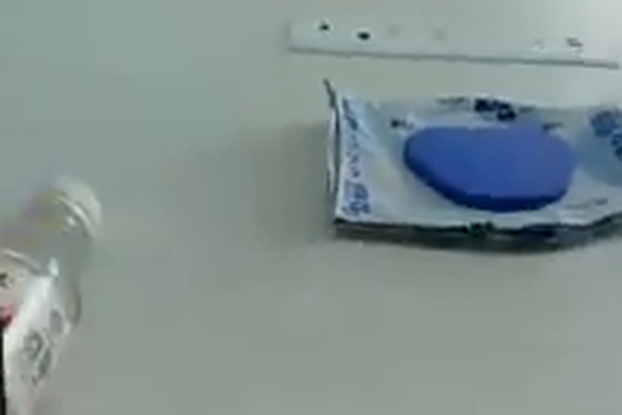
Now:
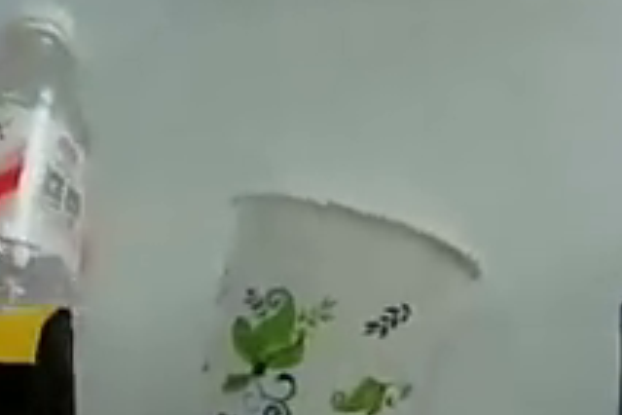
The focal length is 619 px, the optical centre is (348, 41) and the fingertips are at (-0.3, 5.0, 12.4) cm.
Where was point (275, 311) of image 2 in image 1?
out of view
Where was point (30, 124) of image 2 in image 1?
[31, 288]
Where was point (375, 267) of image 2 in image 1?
out of view
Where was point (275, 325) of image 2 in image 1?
out of view
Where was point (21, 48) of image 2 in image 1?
[46, 218]
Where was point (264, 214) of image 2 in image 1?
out of view
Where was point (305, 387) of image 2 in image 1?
out of view
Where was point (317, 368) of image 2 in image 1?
out of view
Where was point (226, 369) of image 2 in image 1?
out of view
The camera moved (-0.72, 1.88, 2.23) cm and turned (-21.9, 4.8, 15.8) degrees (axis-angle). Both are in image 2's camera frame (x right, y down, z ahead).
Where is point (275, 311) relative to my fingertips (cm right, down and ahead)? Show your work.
Same point in image 1: out of view, so can't triangulate
Depth ≈ 14.0 cm
Right of the camera ≈ -1.8 cm
Down from the camera ≈ 6.6 cm
Offset = (right, down, depth) − fingertips = (-1.8, 6.6, 14.0) − (-0.3, 5.0, 12.4) = (-1.5, 1.6, 1.6) cm
Would the fingertips close on that exact spot? no
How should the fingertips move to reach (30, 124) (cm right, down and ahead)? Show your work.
Same point in image 1: (31, 288)
Lens distortion: too large to triangulate
Depth ≈ 19.0 cm
Right of the camera ≈ -10.9 cm
Down from the camera ≈ 2.8 cm
Offset = (right, down, depth) − fingertips = (-10.9, 2.8, 19.0) − (-0.3, 5.0, 12.4) = (-10.6, -2.2, 6.6) cm
Would the fingertips close on that exact spot? no
